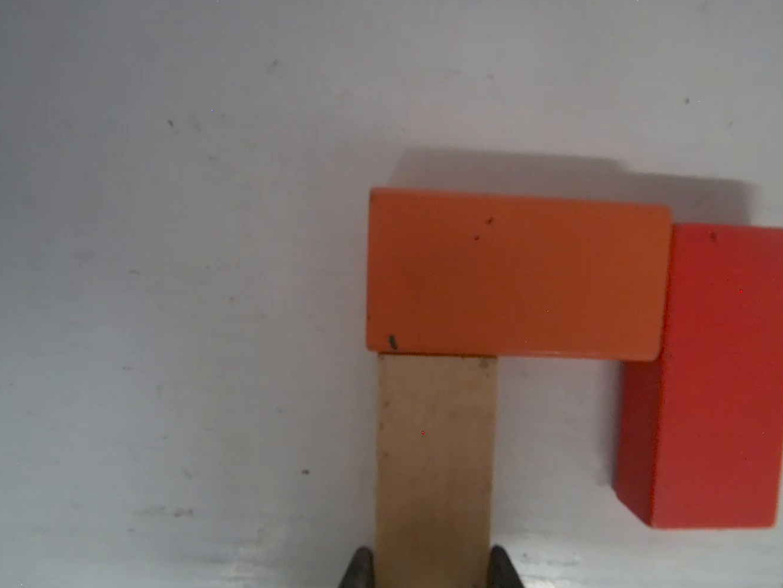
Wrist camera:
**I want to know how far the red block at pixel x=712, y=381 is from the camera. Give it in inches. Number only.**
3.2

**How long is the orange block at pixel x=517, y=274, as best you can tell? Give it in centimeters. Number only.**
5.9

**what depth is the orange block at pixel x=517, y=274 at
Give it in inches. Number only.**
3.1

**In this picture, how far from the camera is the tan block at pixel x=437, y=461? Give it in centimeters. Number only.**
8.2

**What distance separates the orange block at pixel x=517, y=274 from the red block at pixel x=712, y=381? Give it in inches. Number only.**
1.8

